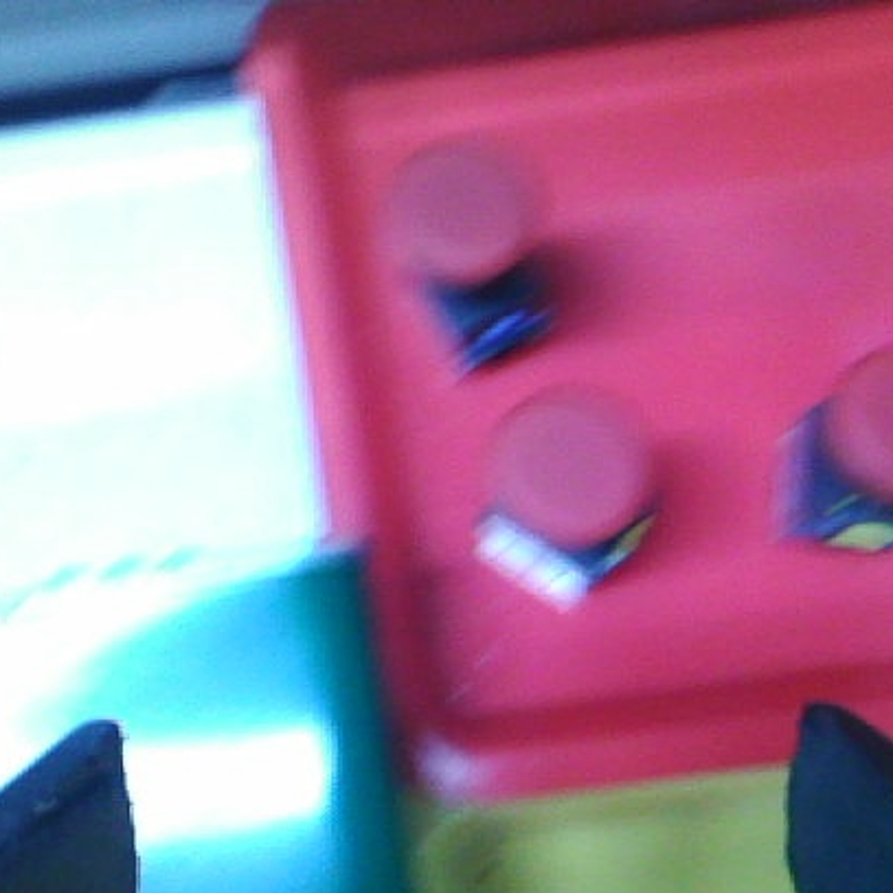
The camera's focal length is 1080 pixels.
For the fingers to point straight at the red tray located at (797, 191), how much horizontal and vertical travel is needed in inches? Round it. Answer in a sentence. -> That's 4 inches right and 2 inches up.
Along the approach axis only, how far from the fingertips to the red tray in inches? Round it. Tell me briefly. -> 10 inches ahead.
